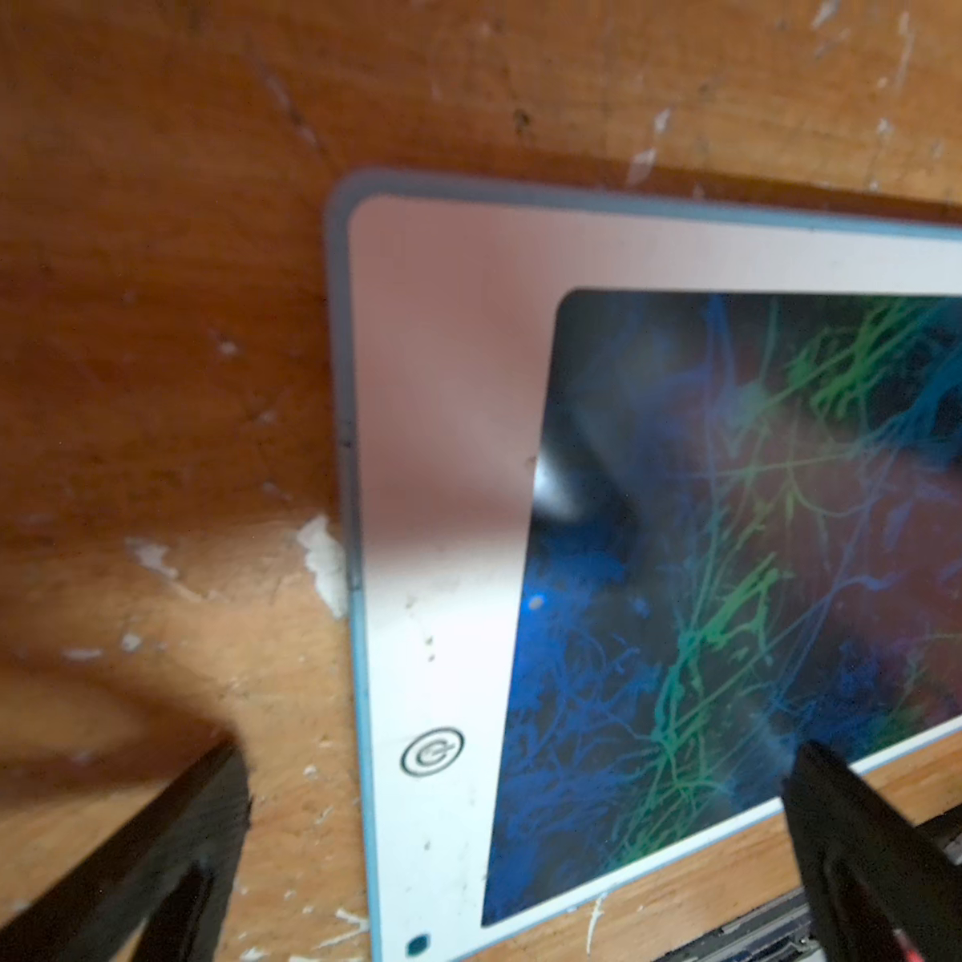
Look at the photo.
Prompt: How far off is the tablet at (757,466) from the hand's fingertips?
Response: 72 millimetres

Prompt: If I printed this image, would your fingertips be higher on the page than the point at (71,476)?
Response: no

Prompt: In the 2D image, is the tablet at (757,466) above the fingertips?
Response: yes

